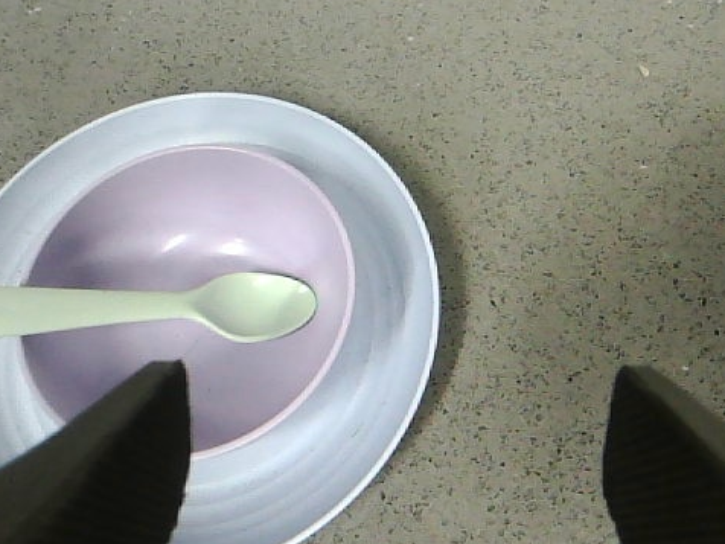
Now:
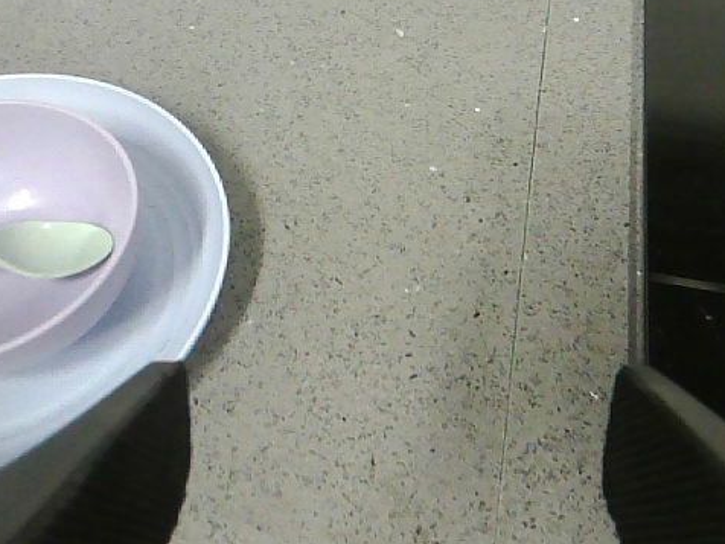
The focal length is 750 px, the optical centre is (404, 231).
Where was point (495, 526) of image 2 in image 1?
out of view
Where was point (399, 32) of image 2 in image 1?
[644, 70]
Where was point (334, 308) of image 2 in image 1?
[536, 413]
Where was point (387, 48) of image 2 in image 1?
[627, 88]
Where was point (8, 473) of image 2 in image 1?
on the gripper
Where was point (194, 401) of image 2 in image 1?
[380, 495]
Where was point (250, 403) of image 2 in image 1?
[438, 510]
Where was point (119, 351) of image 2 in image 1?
[311, 426]
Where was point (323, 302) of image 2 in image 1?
[525, 404]
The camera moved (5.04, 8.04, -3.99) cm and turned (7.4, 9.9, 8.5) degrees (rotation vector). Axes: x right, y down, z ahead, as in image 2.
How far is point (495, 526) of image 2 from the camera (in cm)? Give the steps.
Same point in image 1: out of view, so can't triangulate
Depth by eye ≈ 31.1 cm
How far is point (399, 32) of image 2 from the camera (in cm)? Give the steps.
Same point in image 1: (644, 70)
Lens distortion: small
Corrected for the turn = (644, 70) rotated by (-7.4, -9.9, -8.5) degrees = (487, 151)
Shift in y = 151 − 32 = 119 px
Pixels from centre = 151 − 231 = -80 px
Depth = (focal length × move down − pixels from centre × move ahead) ÷ shift = (750 × 8.04 − (-80) × (-3.99)) ÷ 119 = (6030 − 319.2) ÷ 119 = 5710.8 ÷ 119 = 48.0 cm
